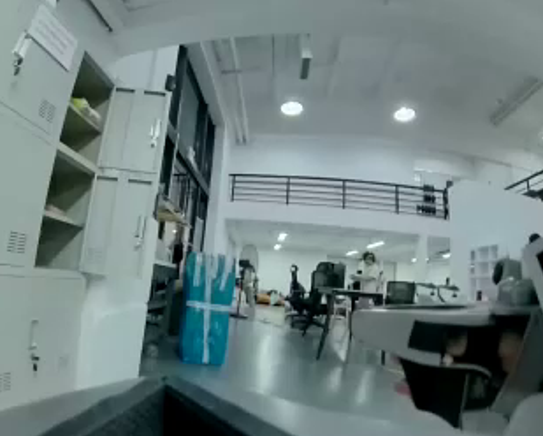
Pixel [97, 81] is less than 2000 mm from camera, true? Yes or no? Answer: yes
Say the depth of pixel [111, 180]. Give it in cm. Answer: 94.9 cm
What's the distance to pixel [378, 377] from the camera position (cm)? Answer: 232.9 cm
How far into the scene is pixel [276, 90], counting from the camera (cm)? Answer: 618.9 cm
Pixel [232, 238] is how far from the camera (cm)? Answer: 683.2 cm
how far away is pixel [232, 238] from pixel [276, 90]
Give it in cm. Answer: 370.2 cm
